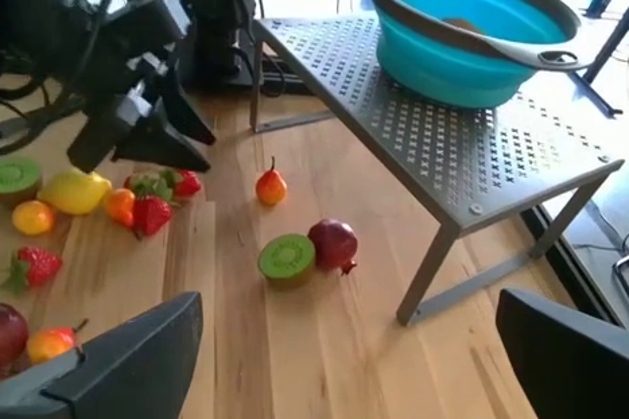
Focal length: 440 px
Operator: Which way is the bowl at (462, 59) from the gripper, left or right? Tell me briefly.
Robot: The bowl? right.
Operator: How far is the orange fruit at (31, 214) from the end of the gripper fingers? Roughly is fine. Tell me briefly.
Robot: About 37 cm.
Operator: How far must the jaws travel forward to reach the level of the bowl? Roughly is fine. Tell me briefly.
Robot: Around 26 cm forward.
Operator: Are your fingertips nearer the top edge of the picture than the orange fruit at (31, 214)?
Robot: No.
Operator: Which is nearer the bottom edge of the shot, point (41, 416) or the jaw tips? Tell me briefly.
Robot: Point (41, 416) is nearer the bottom of the shot than the jaw tips.
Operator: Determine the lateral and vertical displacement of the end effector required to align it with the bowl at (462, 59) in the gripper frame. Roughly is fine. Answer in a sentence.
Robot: The gripper should go 10 cm right and 6 cm up.
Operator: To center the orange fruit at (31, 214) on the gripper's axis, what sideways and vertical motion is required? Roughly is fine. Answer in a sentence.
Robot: Shift 26 cm left and 6 cm down.
